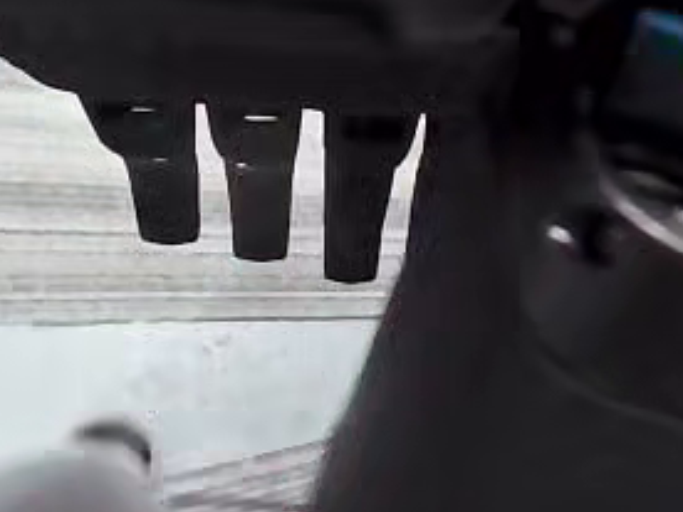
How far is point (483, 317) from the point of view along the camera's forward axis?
65 millimetres

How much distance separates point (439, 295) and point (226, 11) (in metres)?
0.031

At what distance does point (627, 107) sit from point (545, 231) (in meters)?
0.011

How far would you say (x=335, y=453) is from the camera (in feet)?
0.282

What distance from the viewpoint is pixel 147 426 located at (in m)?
0.625

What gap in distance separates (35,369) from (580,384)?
0.622 meters

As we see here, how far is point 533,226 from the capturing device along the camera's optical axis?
6.1 cm

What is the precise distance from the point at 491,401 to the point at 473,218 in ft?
0.054

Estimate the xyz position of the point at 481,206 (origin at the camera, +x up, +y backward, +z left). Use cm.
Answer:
(0.4, -6.6, -1.2)

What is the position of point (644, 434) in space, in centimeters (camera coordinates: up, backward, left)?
(-1.6, -6.4, -2.7)

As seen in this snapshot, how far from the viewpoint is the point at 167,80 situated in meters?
0.070

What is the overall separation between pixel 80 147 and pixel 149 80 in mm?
665

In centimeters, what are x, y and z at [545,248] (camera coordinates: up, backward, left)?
(0.0, -6.0, -1.6)

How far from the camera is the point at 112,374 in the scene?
2.070ft

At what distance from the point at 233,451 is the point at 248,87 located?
0.605 metres

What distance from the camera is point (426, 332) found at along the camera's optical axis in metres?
0.071

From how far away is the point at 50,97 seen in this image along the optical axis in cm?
70.0

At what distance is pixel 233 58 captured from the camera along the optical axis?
65 mm
